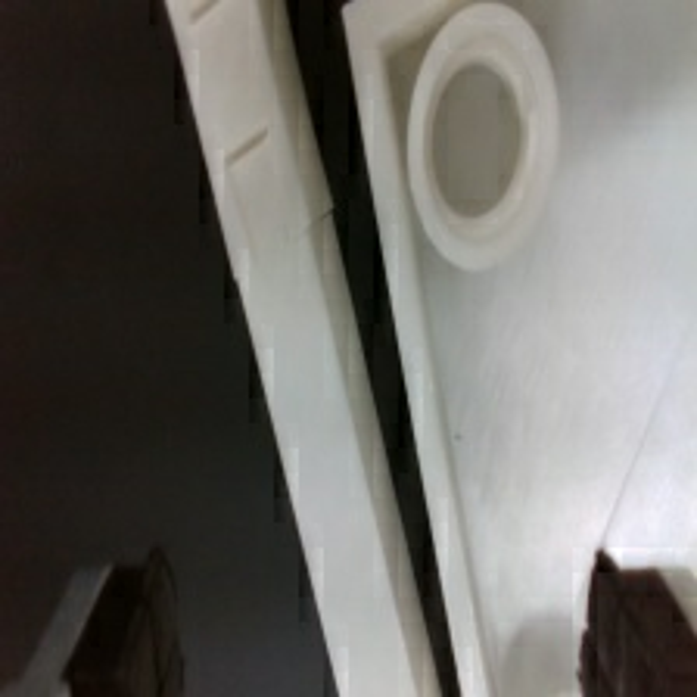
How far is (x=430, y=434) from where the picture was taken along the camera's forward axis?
0.404 ft

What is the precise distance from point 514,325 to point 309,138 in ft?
0.213

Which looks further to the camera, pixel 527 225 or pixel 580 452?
pixel 580 452

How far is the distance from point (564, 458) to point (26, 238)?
6.83 inches

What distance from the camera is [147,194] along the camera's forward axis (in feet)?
0.500

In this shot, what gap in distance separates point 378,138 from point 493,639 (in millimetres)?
96

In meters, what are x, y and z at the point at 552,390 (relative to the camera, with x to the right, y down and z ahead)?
(0.057, 0.008, 0.141)

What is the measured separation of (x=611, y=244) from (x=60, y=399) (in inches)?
6.90

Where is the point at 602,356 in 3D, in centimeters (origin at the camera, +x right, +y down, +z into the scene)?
(6.9, 0.2, 13.8)

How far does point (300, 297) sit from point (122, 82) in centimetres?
7.2

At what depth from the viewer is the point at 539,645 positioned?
15.1 centimetres

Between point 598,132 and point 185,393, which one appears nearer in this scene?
point 598,132

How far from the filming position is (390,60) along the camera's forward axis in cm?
12.8

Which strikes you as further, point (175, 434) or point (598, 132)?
point (175, 434)

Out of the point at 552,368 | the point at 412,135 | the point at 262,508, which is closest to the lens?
the point at 412,135

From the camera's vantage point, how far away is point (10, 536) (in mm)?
180

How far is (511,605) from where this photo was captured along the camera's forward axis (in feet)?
0.496

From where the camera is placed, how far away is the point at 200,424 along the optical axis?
0.162 meters

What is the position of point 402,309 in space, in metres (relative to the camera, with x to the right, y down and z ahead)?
(0.012, -0.005, 0.119)

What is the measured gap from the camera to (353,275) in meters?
0.145

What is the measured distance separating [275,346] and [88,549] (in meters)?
0.099

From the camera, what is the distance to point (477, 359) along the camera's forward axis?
143 millimetres

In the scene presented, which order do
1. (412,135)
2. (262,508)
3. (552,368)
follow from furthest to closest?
(262,508) > (552,368) > (412,135)
